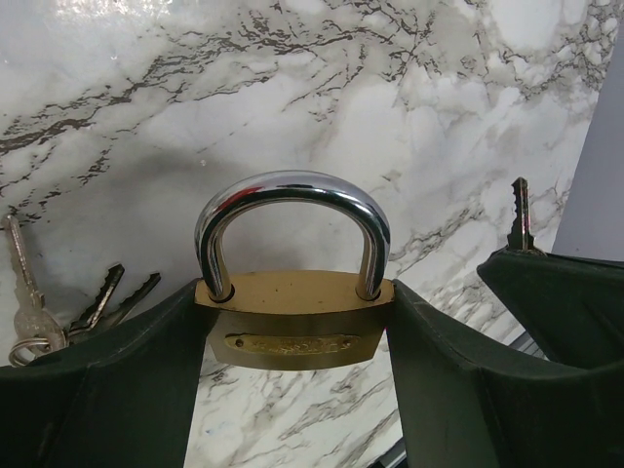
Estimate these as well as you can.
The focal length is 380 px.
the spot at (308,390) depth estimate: 23 cm
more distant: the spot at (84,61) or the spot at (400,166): The spot at (400,166)
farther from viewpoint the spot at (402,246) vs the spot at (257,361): The spot at (402,246)
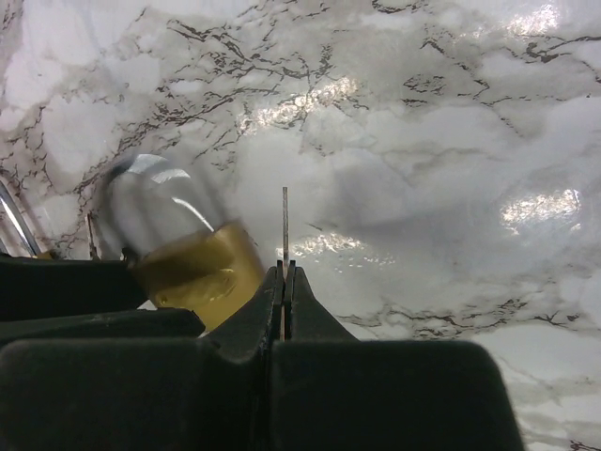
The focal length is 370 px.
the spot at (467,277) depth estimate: 16 cm
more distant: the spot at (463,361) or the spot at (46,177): The spot at (46,177)
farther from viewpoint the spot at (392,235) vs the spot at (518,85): The spot at (392,235)
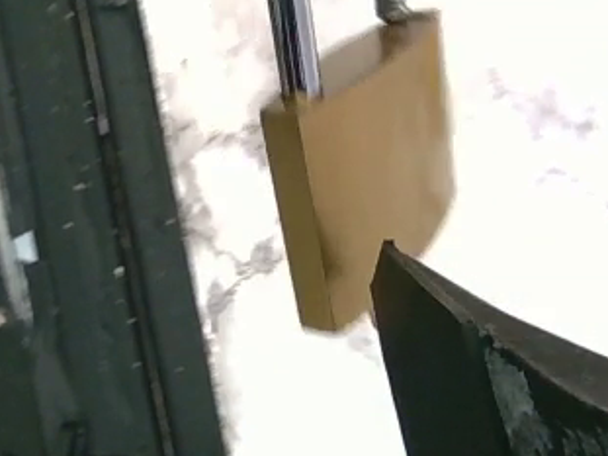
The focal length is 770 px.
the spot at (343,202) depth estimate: 15 cm
